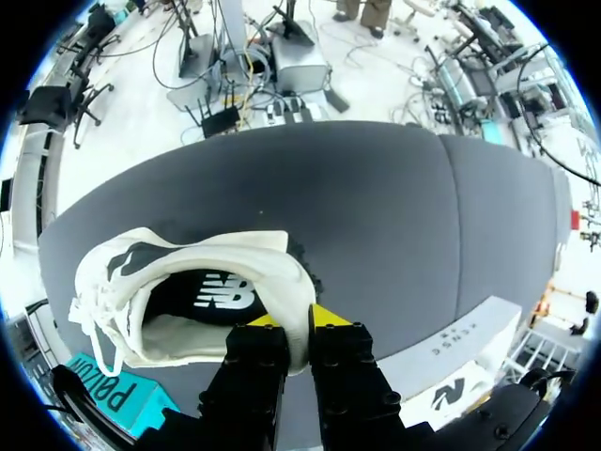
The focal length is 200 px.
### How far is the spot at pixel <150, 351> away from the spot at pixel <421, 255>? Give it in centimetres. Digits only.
34.4

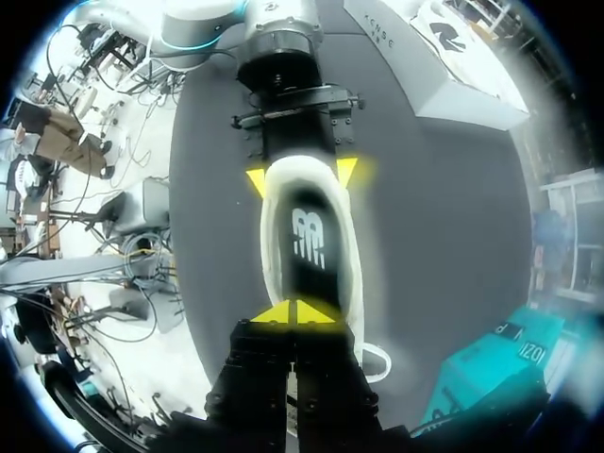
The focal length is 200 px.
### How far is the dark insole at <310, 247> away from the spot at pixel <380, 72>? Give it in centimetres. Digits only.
30.1

